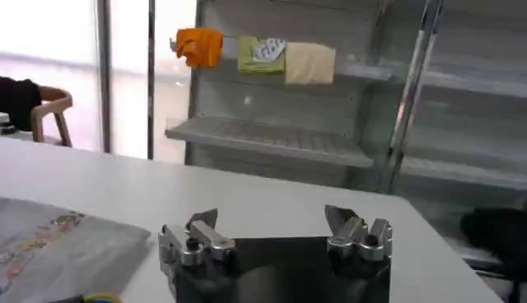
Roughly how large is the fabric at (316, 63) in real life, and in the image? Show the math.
True size ≈ 18.8 cm
Edges: (286, 63), (334, 63)
Size in pixels = 334 - 286 = 48 px
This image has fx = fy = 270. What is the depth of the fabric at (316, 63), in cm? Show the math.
Distance = focal length × true size / size in pixels = 270 × 18.8 / 48 = 105.8 cm
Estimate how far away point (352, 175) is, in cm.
148.9
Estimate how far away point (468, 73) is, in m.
1.122
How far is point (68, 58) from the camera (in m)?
1.803
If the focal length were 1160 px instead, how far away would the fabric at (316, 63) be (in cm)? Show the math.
Distance = focal length × true size / size in pixels = 1160 × 18.8 / 48 = 454.3 cm
